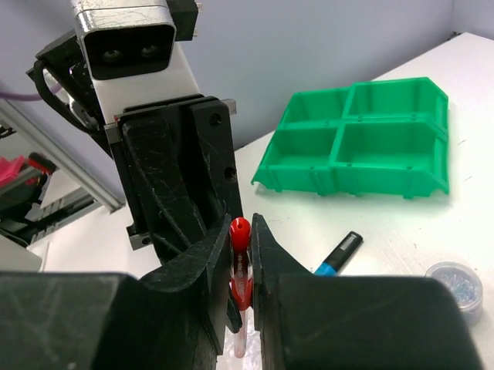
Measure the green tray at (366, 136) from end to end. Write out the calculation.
Physical span ≈ 32.7 cm
Edges: (272, 140), (448, 137)
Span in pixels = √((448 − 272)² + (140 − 137)²) = 176 px
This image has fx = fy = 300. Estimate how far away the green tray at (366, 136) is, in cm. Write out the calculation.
Distance = focal length × physical span / span in pixels = 300 × 32.7 / 176 = 55.7 cm
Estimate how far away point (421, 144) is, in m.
0.53
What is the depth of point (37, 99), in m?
0.61
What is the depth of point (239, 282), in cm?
14.4
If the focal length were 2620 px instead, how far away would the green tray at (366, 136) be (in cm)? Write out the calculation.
Distance = focal length × physical span / span in pixels = 2620 × 32.7 / 176 = 486.8 cm
